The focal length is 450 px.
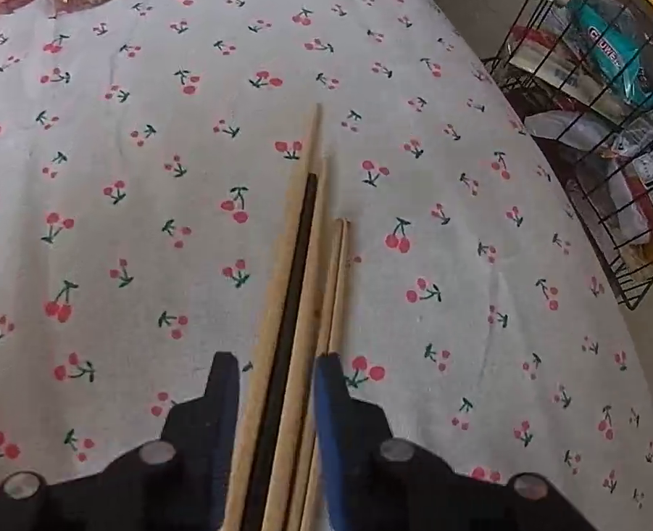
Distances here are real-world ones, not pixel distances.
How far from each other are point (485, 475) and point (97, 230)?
0.649 ft

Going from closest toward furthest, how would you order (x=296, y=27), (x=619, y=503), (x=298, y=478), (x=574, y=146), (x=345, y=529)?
(x=345, y=529) → (x=298, y=478) → (x=619, y=503) → (x=296, y=27) → (x=574, y=146)

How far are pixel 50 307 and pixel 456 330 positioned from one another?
0.572 feet

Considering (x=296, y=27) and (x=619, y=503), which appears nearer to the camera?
(x=619, y=503)

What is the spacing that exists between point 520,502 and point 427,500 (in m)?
0.018

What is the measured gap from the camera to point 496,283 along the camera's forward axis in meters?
0.209

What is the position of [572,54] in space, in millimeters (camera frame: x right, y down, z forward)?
(236, -191, 336)

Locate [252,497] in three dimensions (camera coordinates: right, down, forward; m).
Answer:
(-0.025, 0.085, 0.145)

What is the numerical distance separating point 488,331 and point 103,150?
0.198 m

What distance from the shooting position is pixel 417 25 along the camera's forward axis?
0.272 m

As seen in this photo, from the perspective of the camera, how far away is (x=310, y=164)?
8.13 inches

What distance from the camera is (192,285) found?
0.568ft

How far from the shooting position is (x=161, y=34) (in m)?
0.215

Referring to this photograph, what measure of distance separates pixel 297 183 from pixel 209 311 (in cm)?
7.1

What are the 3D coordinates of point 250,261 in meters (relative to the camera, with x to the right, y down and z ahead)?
(-0.031, -0.002, 0.183)

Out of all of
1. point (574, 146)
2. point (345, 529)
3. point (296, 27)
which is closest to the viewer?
point (345, 529)

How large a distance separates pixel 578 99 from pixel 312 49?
268 millimetres

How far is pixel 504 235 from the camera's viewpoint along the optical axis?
220 mm

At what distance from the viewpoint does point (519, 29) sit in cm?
39.0

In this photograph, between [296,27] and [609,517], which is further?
[296,27]

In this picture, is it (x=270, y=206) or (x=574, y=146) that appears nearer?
(x=270, y=206)

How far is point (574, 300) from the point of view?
0.699 ft

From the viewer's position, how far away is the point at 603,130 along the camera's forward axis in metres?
0.334
